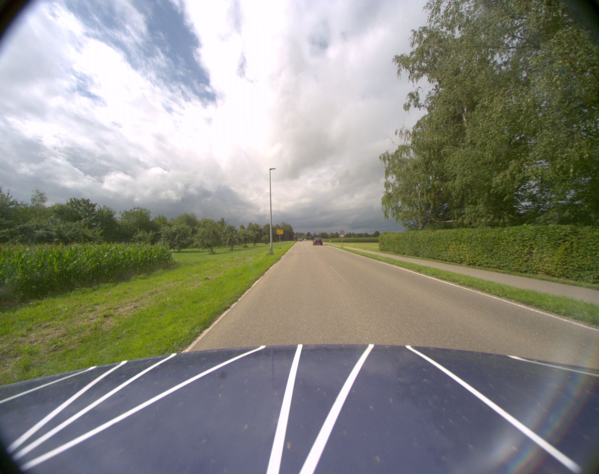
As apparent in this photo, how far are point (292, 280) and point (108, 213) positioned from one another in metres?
56.1

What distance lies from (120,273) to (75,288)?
1.98 meters

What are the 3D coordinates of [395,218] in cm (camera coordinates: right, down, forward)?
(1196, -263, 2650)

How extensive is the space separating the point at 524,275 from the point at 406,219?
50.9 ft

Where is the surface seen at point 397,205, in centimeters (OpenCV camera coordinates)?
(1041, -362, 2266)

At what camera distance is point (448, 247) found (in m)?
14.8

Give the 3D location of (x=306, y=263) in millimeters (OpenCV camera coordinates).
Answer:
(355, 1490, 13268)

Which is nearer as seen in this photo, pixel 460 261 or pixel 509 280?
pixel 509 280

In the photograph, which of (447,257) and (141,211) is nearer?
(447,257)

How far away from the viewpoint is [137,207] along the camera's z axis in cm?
5251

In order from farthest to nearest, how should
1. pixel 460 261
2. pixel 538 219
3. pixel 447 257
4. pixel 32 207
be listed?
pixel 32 207, pixel 447 257, pixel 460 261, pixel 538 219

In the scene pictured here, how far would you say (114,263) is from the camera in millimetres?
10259

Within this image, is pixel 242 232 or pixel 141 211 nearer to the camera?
pixel 242 232

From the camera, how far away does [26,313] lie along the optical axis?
5574 mm

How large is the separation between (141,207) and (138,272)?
5267cm

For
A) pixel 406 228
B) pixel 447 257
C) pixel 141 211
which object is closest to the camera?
pixel 447 257

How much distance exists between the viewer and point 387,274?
353 inches

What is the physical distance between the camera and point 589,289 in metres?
7.38

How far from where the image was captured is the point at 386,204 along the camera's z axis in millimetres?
23619

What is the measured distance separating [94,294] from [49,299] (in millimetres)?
1084

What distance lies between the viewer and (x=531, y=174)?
8.85 m

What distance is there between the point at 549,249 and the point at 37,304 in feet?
63.7

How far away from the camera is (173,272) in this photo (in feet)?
41.8
